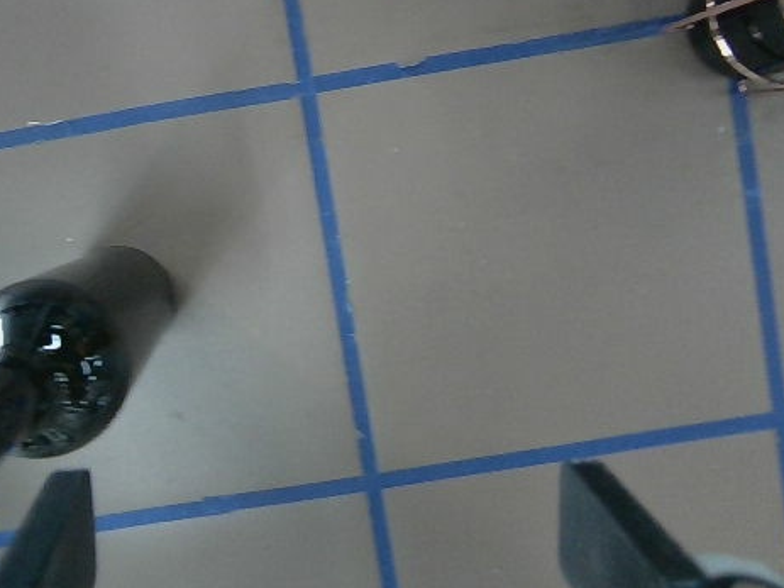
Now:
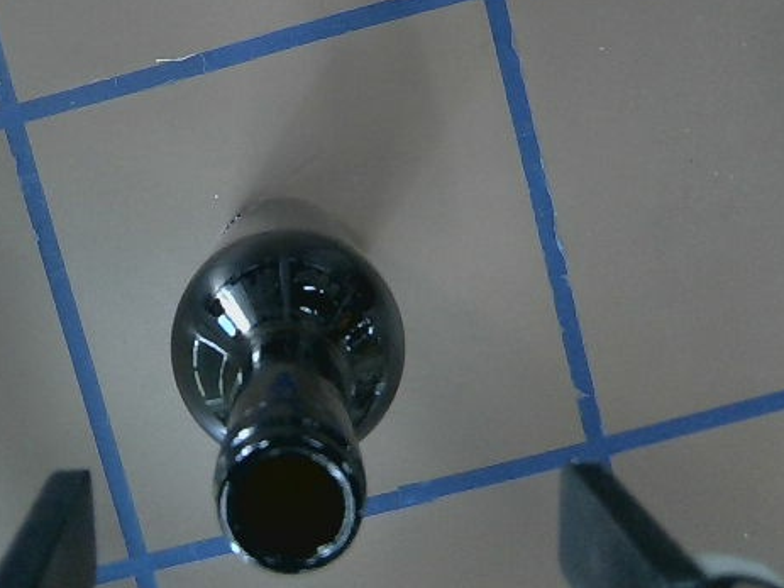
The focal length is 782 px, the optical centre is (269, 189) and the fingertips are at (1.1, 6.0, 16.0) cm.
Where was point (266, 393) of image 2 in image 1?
out of view
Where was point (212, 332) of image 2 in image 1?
out of view
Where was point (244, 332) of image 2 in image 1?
out of view
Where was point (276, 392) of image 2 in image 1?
out of view
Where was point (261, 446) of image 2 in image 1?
out of view
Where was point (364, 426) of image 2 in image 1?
[93, 429]
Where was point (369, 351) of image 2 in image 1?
[100, 376]
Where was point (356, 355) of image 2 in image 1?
[92, 377]
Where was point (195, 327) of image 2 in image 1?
out of view
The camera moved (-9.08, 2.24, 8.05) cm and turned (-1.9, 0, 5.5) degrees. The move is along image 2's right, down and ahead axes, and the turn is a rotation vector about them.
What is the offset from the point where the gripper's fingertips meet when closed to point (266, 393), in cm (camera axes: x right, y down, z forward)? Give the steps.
In image 1: out of view, so can't triangulate
Depth ~ 16.0 cm
Right of the camera = (x - centre x) * depth / focal length = (266 - 269) * 16.0 / 782 = -0.1 cm
Down from the camera = (y - centre y) * depth / focal length = (393 - 189) * 16.0 / 782 = 4.2 cm
From the fingertips = (right, down, depth) - fingertips = (-0.1, 4.2, 16.0) - (1.1, 6.0, 16.0) = (-1.2, -1.8, 0.0) cm
Between the fingers? no
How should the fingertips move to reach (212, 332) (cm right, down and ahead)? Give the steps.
In image 1: out of view, so can't triangulate
Depth ~ 22.8 cm
Right of the camera = (x - centre x) * depth / focal length = (212 - 269) * 22.8 / 782 = -1.7 cm
Down from the camera = (y - centre y) * depth / focal length = (332 - 189) * 22.8 / 782 = 4.2 cm
From the fingertips = (right, down, depth) - fingertips = (-1.7, 4.2, 22.8) - (1.1, 6.0, 16.0) = (-2.8, -1.8, 6.8) cm
Between the fingers? no
